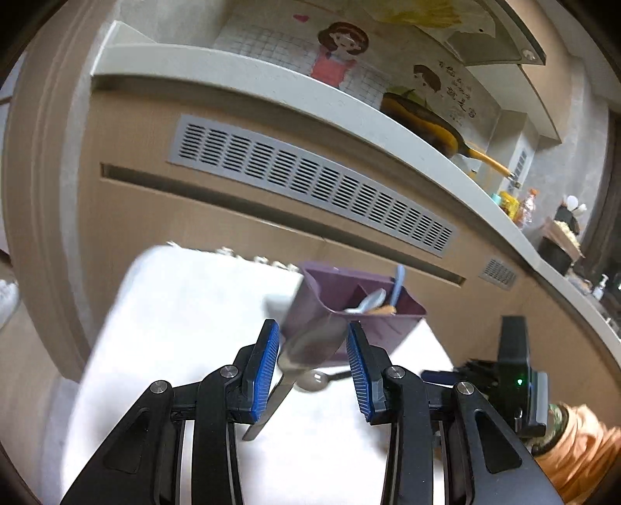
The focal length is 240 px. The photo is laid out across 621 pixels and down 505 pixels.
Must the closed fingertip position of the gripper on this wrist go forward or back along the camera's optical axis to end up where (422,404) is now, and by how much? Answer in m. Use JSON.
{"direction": "back", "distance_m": 0.071}

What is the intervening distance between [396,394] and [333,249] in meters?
0.385

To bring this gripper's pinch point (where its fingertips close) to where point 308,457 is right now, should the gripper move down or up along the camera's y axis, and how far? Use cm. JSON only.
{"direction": "down", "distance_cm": 16.0}

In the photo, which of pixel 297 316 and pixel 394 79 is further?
pixel 394 79

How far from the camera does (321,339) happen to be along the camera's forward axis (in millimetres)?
257

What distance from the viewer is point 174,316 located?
261mm

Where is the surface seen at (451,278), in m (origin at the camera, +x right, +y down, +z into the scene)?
(0.379, 0.042, 0.567)

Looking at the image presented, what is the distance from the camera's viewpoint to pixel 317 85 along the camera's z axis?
0.267 metres

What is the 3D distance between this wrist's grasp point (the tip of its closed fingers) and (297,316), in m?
0.159

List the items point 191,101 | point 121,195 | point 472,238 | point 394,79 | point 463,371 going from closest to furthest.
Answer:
1. point 463,371
2. point 191,101
3. point 121,195
4. point 472,238
5. point 394,79

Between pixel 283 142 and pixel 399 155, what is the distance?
187 mm

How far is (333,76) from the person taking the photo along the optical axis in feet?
2.318

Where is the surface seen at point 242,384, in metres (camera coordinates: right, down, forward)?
(-0.023, 0.041, 0.071)

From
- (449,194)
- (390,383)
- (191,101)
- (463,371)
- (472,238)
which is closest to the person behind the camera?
(390,383)

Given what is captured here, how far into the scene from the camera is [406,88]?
757mm

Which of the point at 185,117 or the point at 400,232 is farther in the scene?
the point at 400,232

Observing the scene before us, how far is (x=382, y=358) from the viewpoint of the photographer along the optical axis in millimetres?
89

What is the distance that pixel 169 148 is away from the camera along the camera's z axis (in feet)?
0.963

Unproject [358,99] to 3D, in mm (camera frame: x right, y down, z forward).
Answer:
(185, -647, 771)

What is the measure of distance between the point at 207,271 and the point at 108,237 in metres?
0.236

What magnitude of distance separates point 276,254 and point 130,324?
0.276 meters

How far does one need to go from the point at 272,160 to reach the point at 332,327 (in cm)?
25.7

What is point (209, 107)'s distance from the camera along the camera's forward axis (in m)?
0.276

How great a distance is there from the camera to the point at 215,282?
1.151 ft

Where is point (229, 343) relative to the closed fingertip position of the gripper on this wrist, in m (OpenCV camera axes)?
(-0.101, 0.063, 0.140)

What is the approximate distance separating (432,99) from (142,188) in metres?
1.135

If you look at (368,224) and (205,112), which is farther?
(368,224)
